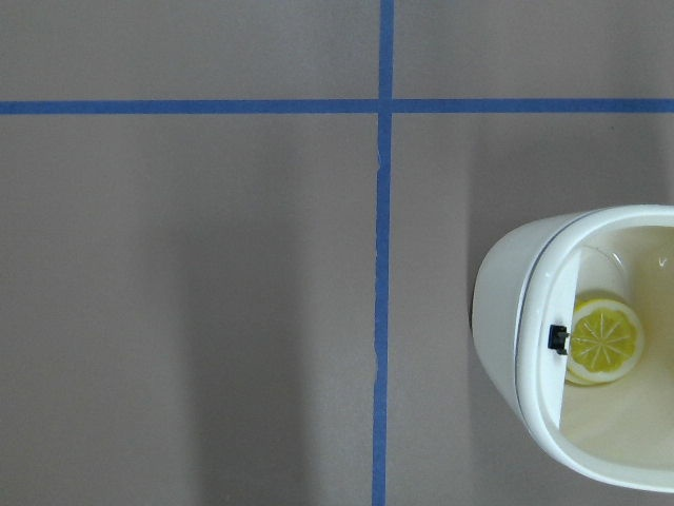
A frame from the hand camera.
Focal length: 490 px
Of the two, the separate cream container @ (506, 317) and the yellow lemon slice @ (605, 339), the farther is the yellow lemon slice.
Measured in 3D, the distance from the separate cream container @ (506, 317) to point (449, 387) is 12.9 cm.
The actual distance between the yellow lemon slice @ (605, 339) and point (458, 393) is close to 10.9 cm.
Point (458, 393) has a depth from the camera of 36.4 cm.
